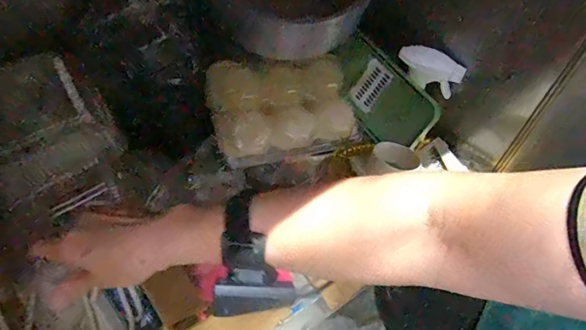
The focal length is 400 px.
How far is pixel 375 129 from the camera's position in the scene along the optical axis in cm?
62.3

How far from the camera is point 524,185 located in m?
0.253

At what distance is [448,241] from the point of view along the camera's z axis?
0.268 metres

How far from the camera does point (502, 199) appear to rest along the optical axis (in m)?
0.254

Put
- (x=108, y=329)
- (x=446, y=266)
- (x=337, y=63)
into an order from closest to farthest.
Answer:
(x=446, y=266), (x=108, y=329), (x=337, y=63)

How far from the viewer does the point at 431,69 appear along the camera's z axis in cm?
56.5

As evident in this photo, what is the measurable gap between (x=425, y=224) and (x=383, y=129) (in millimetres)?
359

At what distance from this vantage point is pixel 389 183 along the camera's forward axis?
0.965ft

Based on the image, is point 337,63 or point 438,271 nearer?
point 438,271

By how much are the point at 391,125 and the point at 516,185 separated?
36.1 cm

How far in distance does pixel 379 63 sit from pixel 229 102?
237 mm

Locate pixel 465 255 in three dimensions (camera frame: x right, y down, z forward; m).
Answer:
(0.113, 0.059, 0.262)

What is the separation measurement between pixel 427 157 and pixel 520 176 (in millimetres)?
387

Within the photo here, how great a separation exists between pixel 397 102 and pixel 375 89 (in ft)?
0.174

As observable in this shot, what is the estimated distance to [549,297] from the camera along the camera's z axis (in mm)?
234

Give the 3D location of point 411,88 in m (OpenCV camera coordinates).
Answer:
(0.169, -0.109, 0.574)

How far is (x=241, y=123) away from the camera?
58.8 cm

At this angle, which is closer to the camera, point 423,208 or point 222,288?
point 423,208

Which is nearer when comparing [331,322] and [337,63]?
[331,322]

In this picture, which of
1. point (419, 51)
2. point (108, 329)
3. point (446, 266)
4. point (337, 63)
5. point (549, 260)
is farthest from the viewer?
point (337, 63)

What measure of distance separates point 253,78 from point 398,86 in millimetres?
212

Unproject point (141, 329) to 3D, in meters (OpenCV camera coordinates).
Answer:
(-0.199, 0.215, 0.525)

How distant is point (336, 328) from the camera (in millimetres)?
565
